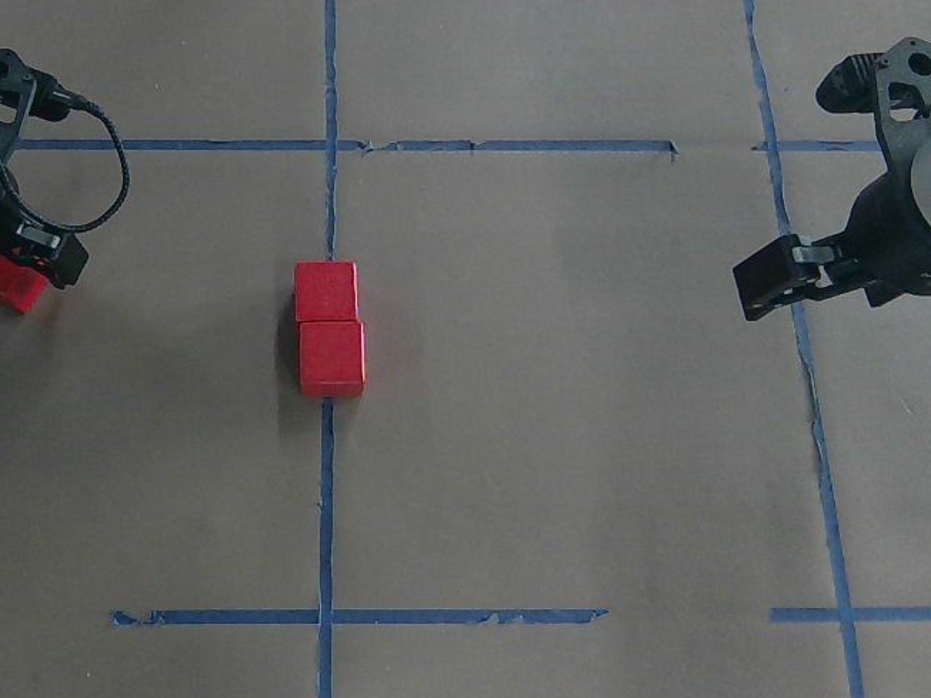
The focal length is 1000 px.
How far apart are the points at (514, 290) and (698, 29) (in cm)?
32.1
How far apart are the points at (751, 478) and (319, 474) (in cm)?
34.5
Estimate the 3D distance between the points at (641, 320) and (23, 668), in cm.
55.9
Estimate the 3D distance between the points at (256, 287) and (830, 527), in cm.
50.0
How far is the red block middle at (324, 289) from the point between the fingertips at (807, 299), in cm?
35.2
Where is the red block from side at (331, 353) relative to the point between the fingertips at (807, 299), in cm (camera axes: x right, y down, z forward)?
-33.1, 4.5, 8.8
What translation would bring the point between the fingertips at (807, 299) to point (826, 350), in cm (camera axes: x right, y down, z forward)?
7.8, 4.7, 13.8
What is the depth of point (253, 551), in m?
0.771
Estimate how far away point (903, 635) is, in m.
0.759
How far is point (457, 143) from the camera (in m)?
0.899
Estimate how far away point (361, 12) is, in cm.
94.6
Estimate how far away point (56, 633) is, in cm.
75.0
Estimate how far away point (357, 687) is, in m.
0.738
